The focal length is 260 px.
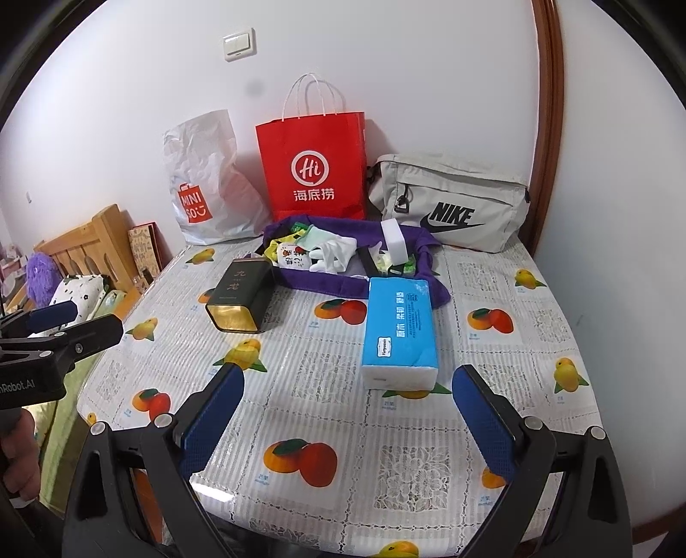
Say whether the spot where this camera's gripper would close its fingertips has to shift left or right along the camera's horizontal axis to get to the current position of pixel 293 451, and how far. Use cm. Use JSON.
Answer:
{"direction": "left", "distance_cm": 6.3}

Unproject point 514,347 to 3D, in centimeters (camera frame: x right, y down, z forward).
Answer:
(25.1, 8.4, 33.8)

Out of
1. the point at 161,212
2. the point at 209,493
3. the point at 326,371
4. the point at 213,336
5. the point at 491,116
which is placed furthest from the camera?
the point at 161,212

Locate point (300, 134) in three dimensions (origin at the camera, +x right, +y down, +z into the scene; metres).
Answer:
(-0.103, -0.335, 0.483)

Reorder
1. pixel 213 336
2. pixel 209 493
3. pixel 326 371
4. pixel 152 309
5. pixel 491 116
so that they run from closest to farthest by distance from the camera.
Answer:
pixel 209 493 → pixel 326 371 → pixel 213 336 → pixel 152 309 → pixel 491 116

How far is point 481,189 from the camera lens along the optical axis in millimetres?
479

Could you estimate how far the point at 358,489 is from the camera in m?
0.218

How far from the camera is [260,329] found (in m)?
0.400

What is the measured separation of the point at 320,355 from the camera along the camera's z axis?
0.359 metres

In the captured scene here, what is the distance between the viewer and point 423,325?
12.33 inches

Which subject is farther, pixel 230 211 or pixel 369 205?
pixel 369 205

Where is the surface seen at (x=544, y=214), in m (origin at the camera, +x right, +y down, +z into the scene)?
(0.559, -0.221, 0.578)

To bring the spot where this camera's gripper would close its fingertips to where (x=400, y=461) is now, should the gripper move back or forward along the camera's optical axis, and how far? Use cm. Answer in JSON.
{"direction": "forward", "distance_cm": 11.0}

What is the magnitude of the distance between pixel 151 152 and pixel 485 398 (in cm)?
100.8

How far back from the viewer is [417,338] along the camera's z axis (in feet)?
0.981

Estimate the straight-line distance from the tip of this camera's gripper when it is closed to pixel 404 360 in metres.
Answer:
0.167

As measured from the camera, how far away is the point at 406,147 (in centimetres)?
58.9

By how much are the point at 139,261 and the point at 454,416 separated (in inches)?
44.92

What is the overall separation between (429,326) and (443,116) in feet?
1.765

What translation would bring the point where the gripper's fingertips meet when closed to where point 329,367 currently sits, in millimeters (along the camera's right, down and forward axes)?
(-26, 64, 214)

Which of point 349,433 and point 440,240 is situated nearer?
point 349,433

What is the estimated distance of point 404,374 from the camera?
0.285 metres

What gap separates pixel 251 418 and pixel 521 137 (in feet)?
2.793

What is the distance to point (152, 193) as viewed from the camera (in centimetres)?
69.8

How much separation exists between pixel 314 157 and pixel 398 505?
0.608 metres

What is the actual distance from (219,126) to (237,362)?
1.552 feet
